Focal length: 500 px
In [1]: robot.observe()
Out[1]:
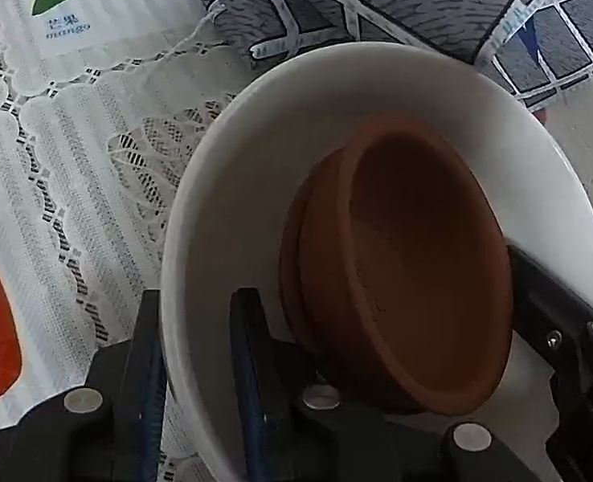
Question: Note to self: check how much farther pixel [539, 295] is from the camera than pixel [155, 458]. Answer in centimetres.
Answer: The gap is 5.0 cm.

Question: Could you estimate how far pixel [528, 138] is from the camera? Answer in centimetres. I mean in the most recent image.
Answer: 13.0 cm, roughly.

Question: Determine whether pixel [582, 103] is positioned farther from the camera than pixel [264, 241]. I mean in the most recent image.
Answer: Yes.

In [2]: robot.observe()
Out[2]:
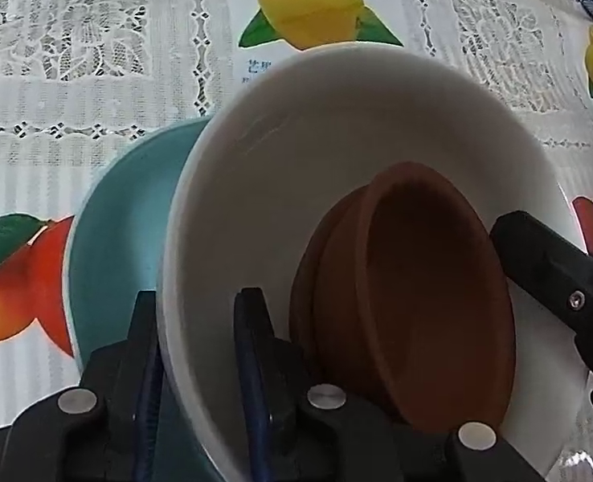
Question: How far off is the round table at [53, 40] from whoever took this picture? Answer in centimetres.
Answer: Roughly 17.4 cm.

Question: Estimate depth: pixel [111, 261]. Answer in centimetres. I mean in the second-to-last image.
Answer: Somewhere near 13.5 cm.

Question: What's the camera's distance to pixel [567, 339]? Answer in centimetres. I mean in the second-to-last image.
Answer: That's 11.0 cm.

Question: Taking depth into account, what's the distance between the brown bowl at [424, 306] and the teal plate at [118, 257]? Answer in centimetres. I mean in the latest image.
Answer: That's roughly 7.9 cm.

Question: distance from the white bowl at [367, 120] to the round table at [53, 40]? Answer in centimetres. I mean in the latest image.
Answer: About 13.6 cm apart.

